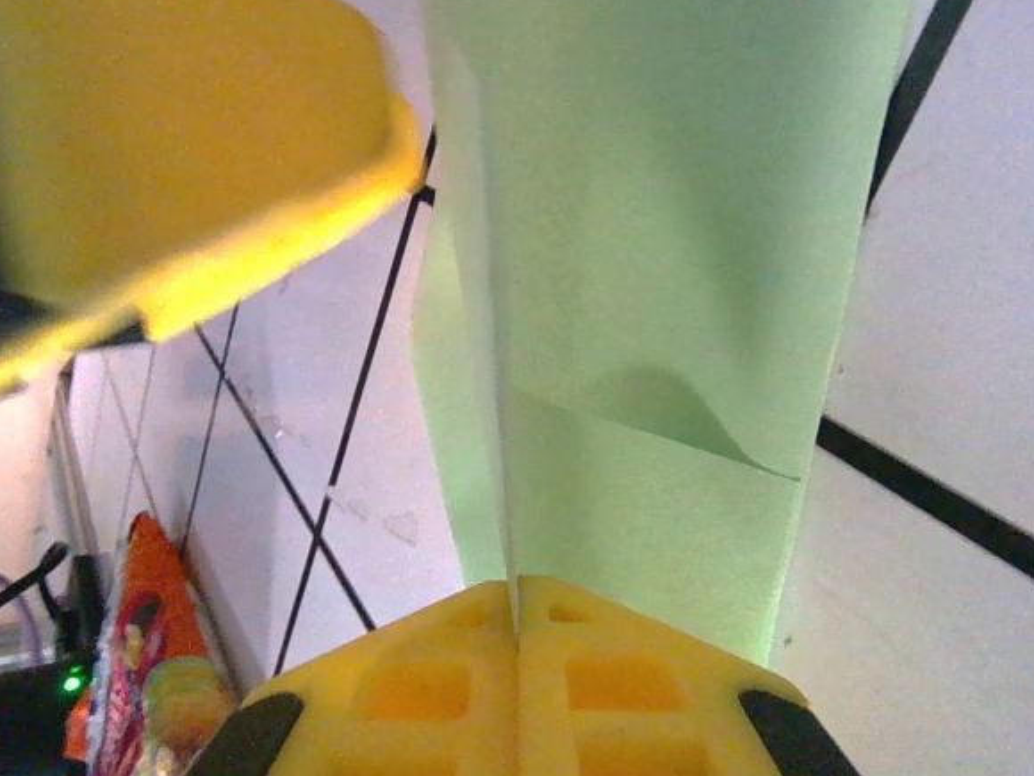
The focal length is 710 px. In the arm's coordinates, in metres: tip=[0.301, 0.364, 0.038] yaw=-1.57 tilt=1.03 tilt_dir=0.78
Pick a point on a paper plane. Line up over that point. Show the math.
Paper plane: at (660, 189)
Spot straight below the gripper: (625, 599)
Offset right in the image ≈ 0.013 m
Offset up in the image ≈ 0.061 m
Image right, in the arm's axes = (cos(yaw), sin(yaw)) = (cos(-1.57), sin(-1.57)) = (0.001, -1.000)
Image up, in the arm's axes = (-sin(yaw), cos(yaw)) = (1.000, 0.001)
Move = offset right * image right + offset up * image up = 0.013 * (0.001, -1.000) + 0.061 * (1.000, 0.001) = (0.061, -0.013) m
New position = tip + move = (0.301, 0.364) + (0.061, -0.013) = (0.362, 0.351) m
Distance to move = sqrt(0.061^2 + (-0.013)^2) = 0.062 m
Lined up to begin with (within 0.02 m)? 0.062 >= 0.02, so no
